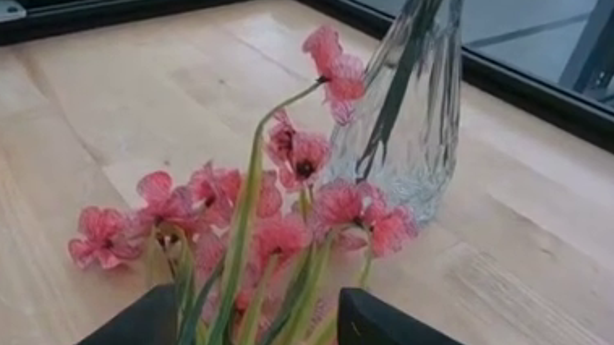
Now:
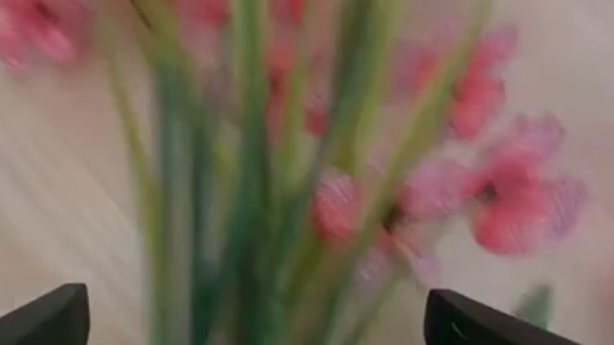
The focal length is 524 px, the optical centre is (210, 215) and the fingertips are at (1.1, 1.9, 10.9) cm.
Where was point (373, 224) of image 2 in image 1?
out of view
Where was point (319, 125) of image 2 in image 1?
[266, 333]
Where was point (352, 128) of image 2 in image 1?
[289, 334]
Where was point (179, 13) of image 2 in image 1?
[195, 259]
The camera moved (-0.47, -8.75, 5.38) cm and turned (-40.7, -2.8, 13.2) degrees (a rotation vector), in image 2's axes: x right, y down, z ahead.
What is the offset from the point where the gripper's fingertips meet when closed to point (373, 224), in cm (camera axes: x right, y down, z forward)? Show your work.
Same point in image 1: out of view, so can't triangulate
Depth ≈ 13.4 cm
Right of the camera = (x - centre x) · depth / focal length = (373 - 210) · 13.4 / 524 = 4.2 cm
Down from the camera = (y - centre y) · depth / focal length = (224 - 215) · 13.4 / 524 = 0.2 cm
Offset = (right, down, depth) - fingertips = (4.2, 0.2, 13.4) - (1.1, 1.9, 10.9) = (3.1, -1.7, 2.5) cm
Between the fingers? no
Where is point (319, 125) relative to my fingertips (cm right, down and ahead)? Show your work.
Same point in image 1: (266, 333)
Lens distortion: small
With the camera's turn undone = (266, 333) rotated by (40.7, 2.8, -13.2) degrees = (281, -84)
Disparity in y = -84 - 125 = -209 px
Pixels from centre = -84 - 215 = -299 px
Depth = (focal length · move down - pixels from centre · move ahead) / disparity = (524 · (-8.75) - (-299) · 5.38) / (-209) = (-4585 - (-1608.62)) / (-209) = -2976.38 / (-209) = 14.2 cm
Right of the camera = (x - centre x) · depth / focal length = (319 - 210) · 14.2 / 524 = 3.0 cm
Down from the camera = (y - centre y) · depth / focal length = (125 - 215) · 14.2 / 524 = -2.4 cm
Offset = (right, down, depth) - fingertips = (3.0, -2.4, 14.2) - (1.1, 1.9, 10.9) = (1.9, -4.3, 3.3) cm
Between the fingers? no
